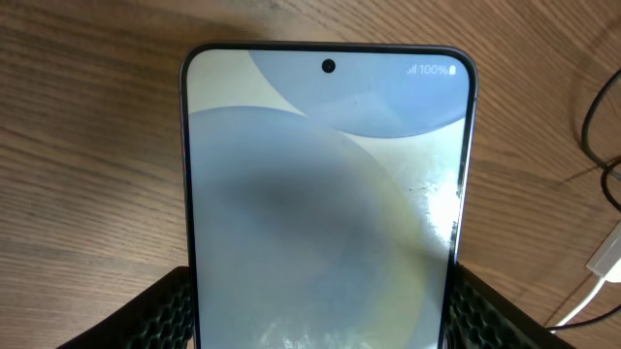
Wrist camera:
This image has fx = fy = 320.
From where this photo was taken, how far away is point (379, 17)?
about 19.8 cm
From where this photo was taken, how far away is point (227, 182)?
about 8.5 cm
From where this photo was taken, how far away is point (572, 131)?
about 29.8 cm
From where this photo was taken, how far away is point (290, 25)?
about 18.4 cm
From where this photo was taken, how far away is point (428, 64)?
about 7.7 cm
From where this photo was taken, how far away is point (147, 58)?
about 17.0 cm
